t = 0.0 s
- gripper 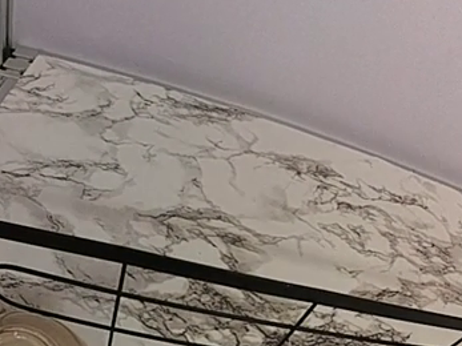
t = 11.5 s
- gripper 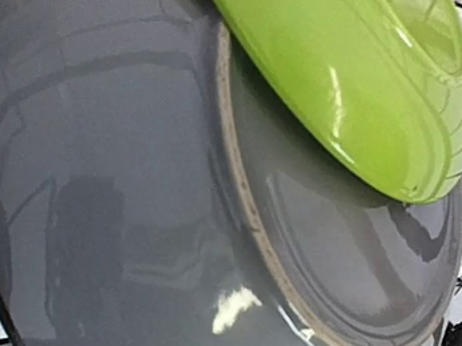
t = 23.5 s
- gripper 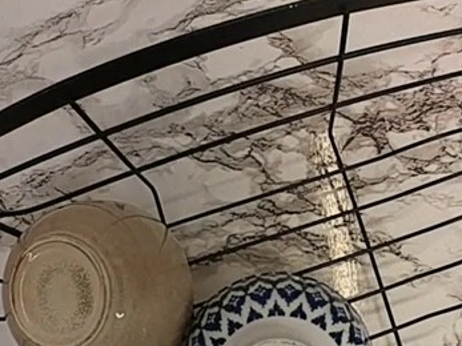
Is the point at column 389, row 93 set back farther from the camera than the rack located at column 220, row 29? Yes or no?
Yes
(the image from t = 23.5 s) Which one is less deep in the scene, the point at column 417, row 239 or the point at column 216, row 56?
The point at column 417, row 239
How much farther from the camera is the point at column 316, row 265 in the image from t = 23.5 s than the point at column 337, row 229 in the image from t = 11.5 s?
188 mm
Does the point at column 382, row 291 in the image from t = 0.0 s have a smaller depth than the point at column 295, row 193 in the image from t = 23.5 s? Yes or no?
No
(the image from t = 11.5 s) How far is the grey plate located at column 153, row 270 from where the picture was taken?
73 mm
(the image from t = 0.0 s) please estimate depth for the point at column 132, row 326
361 mm
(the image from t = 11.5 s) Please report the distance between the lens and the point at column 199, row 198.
77 mm
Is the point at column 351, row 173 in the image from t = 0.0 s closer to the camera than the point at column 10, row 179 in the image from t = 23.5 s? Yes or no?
No
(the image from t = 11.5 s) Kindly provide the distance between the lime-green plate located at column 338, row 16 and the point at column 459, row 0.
240 mm
